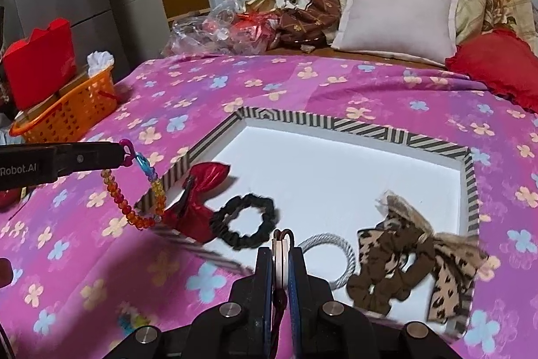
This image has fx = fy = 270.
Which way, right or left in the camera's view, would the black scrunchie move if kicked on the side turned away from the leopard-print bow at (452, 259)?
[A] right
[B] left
[A]

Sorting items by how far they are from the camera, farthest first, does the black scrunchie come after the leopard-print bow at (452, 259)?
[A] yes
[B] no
[B]

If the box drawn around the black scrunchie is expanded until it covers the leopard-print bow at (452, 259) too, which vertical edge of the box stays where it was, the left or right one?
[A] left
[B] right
[A]

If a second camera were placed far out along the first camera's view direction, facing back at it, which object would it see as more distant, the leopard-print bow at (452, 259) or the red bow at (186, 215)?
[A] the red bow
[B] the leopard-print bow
[B]

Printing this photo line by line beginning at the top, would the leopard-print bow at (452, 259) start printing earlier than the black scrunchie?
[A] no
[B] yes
[A]

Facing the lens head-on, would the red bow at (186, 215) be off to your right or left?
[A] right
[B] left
[A]

